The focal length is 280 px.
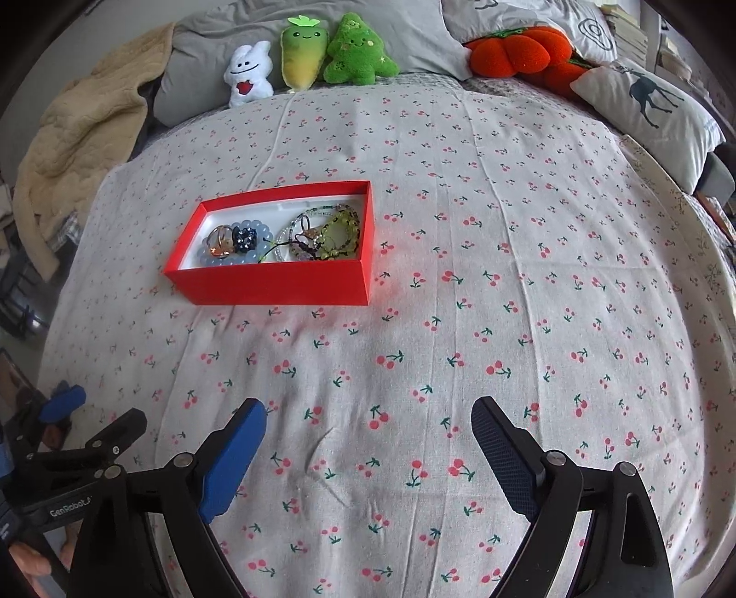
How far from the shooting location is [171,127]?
22.01 inches

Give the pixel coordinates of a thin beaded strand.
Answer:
(294, 229)

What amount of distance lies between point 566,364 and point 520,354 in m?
0.04

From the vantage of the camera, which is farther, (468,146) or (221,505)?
(468,146)

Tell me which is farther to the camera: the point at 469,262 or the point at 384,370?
the point at 469,262

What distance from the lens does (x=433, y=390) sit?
0.618 ft

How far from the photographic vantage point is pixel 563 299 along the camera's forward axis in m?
0.21

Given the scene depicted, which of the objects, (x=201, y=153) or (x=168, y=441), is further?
(x=201, y=153)

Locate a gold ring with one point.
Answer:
(218, 242)

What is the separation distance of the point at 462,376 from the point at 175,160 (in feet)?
1.91

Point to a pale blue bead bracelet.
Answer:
(262, 238)

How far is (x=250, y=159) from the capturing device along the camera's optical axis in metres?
0.35

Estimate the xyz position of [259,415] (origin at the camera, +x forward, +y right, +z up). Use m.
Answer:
(0.104, -0.044, -0.037)

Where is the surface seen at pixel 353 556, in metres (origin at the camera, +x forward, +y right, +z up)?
(0.133, -0.010, -0.146)

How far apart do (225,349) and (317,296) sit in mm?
93

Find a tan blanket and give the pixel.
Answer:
[77,134]

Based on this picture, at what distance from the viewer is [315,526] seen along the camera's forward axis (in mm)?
143

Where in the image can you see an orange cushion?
(511,50)

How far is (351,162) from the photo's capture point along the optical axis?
311 millimetres

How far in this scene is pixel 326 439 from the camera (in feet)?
0.58

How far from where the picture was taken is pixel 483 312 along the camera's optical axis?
210 mm

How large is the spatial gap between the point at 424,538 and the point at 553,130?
539mm
